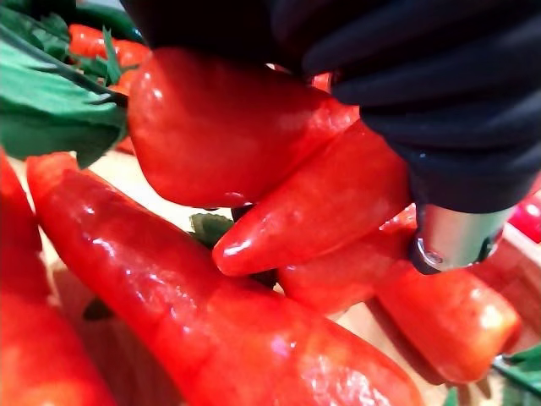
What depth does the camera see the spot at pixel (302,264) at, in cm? around 9.0 cm
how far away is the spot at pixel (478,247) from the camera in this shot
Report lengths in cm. around 7.3 cm
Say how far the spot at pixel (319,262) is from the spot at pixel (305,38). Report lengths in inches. around 2.6 in
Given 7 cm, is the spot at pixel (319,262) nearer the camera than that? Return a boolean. false
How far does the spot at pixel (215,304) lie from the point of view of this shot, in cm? around 8.4 cm
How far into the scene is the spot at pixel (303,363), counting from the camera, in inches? around 3.2 in
